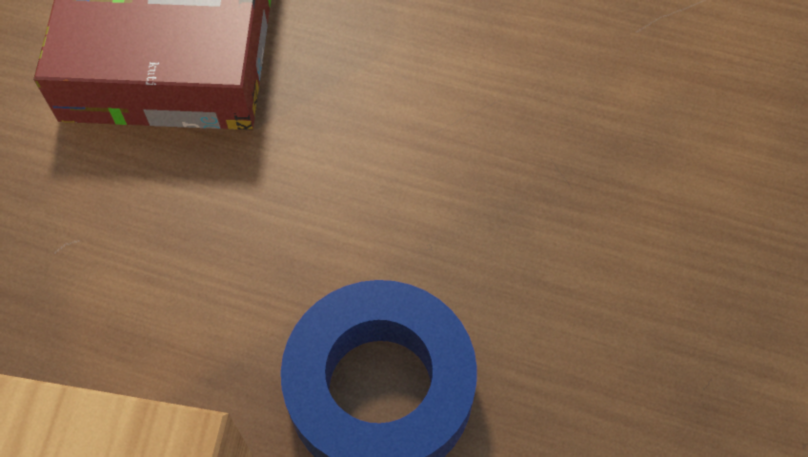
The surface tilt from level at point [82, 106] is 90°.
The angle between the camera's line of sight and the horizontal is 64°.
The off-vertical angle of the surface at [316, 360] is 90°.
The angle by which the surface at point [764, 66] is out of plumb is 90°.
